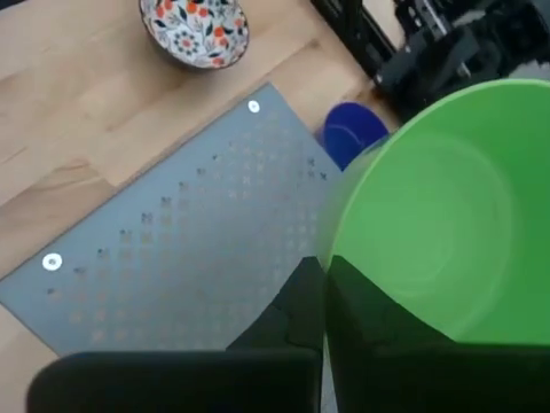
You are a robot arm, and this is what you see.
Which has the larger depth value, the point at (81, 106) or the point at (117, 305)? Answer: the point at (81, 106)
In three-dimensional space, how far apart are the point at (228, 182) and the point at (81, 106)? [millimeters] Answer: 214 mm
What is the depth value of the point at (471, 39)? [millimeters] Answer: 345 mm
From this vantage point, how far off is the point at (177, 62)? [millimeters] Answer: 402 mm
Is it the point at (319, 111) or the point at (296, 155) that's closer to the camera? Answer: the point at (296, 155)
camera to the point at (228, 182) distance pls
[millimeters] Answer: 263 mm
